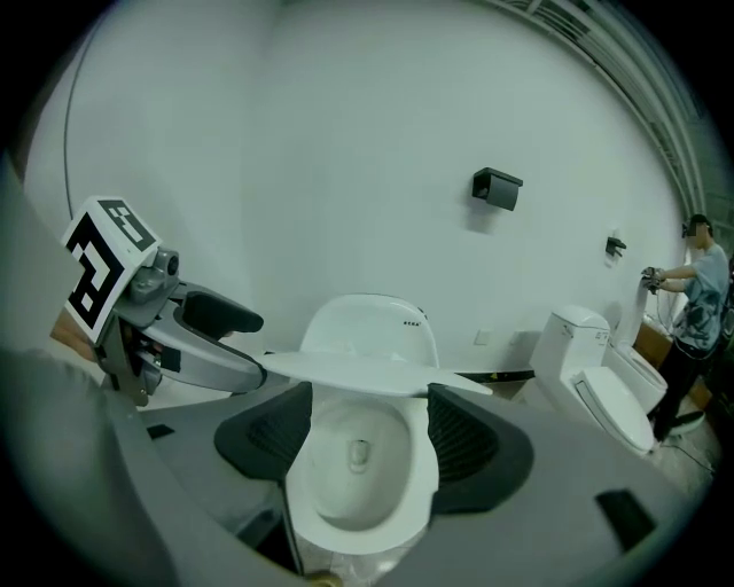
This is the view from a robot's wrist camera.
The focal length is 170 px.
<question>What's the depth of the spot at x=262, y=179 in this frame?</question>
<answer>About 65.0 centimetres</answer>
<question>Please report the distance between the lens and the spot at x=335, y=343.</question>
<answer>About 52.4 centimetres</answer>
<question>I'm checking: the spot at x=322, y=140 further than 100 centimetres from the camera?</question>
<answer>Nope</answer>
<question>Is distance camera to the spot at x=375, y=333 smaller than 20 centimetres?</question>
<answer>Nope</answer>
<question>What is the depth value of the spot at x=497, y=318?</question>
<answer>About 77.9 centimetres</answer>
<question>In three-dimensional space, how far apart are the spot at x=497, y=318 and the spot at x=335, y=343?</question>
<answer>About 82.3 centimetres</answer>
